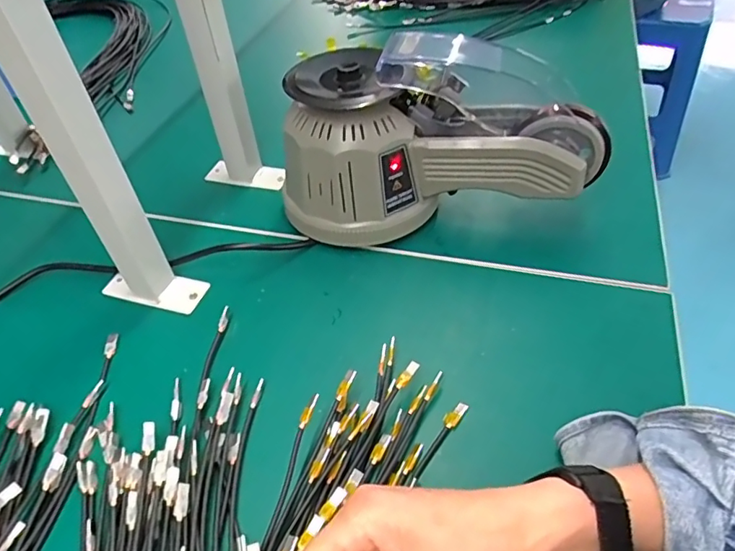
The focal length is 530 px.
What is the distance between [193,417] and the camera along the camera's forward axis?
1.297 feet

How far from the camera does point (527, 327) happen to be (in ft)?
1.495

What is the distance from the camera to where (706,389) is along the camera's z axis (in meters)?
1.900

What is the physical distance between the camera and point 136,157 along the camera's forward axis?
2.122 ft

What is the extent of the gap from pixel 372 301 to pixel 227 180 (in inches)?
10.52

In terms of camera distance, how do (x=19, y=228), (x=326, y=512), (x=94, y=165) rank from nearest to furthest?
(x=326, y=512), (x=94, y=165), (x=19, y=228)

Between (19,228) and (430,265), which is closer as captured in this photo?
(430,265)

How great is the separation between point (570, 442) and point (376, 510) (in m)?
0.180

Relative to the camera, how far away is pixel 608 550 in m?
0.250

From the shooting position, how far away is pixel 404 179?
490 millimetres

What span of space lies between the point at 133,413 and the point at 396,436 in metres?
0.202

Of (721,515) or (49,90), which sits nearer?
(721,515)

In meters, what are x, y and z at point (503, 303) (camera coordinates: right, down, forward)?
(0.121, 0.025, 0.469)

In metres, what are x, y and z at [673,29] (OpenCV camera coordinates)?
(0.891, -0.717, 1.530)

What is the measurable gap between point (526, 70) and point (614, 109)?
2.458 feet

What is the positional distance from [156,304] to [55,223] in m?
0.175

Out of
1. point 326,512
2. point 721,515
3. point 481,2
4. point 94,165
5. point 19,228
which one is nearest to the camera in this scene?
point 721,515

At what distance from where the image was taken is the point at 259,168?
62.5cm

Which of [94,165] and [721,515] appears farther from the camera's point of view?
[94,165]

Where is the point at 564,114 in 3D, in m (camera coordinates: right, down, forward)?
(0.167, -0.137, 0.446)

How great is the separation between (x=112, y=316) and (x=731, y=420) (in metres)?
0.477

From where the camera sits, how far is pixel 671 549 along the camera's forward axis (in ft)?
0.860

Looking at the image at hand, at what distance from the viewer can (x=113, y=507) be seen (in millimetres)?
348
